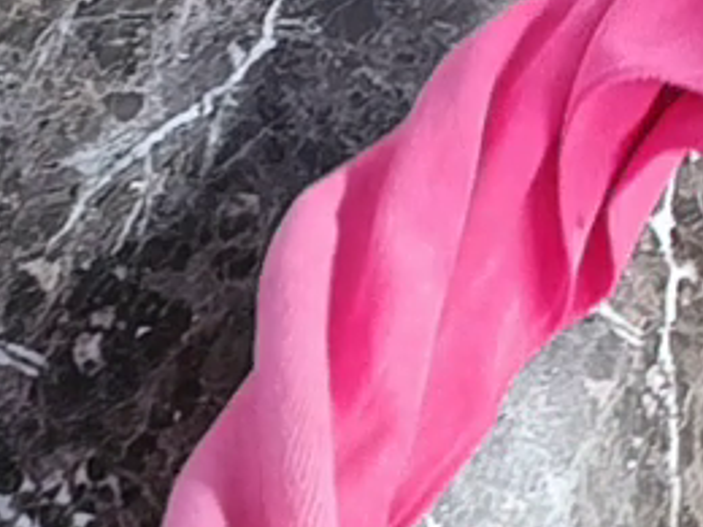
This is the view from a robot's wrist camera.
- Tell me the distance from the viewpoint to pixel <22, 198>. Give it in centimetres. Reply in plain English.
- 35.2cm.
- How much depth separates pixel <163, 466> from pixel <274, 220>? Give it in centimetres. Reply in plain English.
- Depth difference is 5.5cm.
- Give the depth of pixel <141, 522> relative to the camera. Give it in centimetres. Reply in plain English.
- The depth is 31.8cm.
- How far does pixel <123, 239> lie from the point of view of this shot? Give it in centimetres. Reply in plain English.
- It's 35.9cm away.
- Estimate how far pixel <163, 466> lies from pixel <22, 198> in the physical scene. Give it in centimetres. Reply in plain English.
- It's about 12.1cm.
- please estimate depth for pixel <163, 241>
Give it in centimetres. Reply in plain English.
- The camera is 36.4cm from pixel <163, 241>.
